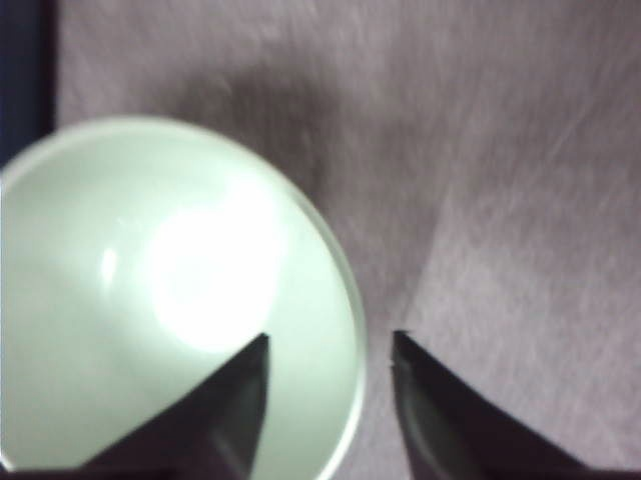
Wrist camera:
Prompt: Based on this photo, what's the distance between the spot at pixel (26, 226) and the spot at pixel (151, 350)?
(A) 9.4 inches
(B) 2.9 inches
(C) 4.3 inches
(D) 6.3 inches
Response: (B)

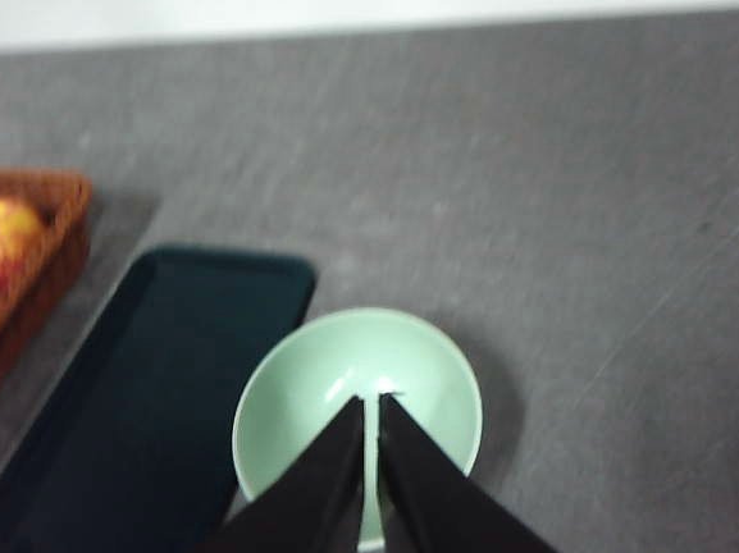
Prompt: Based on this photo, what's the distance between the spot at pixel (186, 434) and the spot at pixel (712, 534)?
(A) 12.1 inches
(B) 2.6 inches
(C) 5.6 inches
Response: (A)

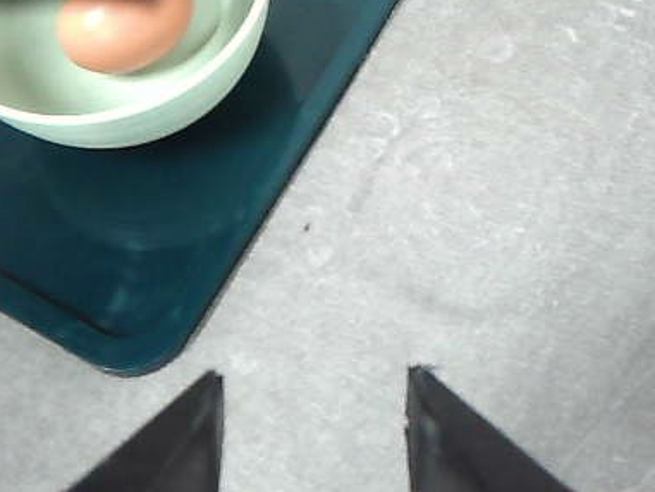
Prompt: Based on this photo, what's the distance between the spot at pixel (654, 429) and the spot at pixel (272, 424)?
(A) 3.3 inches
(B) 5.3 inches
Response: (B)

